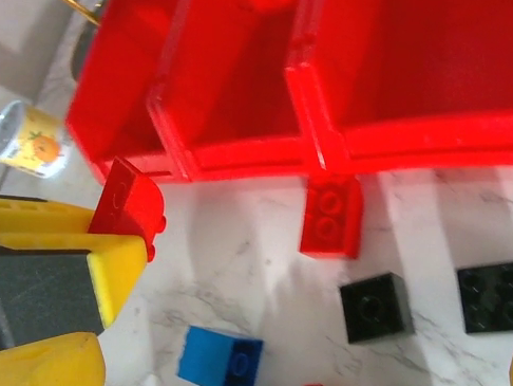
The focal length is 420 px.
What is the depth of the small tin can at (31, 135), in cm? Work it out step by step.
Real span ≈ 7.0 cm
Edge pixels: (19, 169), (41, 112)
Apparent span = √((41 - 19)² + (169 - 112)²) = 61 px
Depth = focal length · real span / apparent span = 420 · 7.0 / 61 = 48.2 cm
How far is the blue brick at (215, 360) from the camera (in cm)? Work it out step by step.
Real span ≈ 4.7 cm
Edge pixels: (183, 354), (256, 369)
Apparent span = √((256 - 183)² + (369 - 354)²) = 75 px
Depth = focal length · real span / apparent span = 420 · 4.7 / 75 = 26.3 cm
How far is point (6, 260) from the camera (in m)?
0.139
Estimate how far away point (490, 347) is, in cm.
20.2
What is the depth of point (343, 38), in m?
0.244
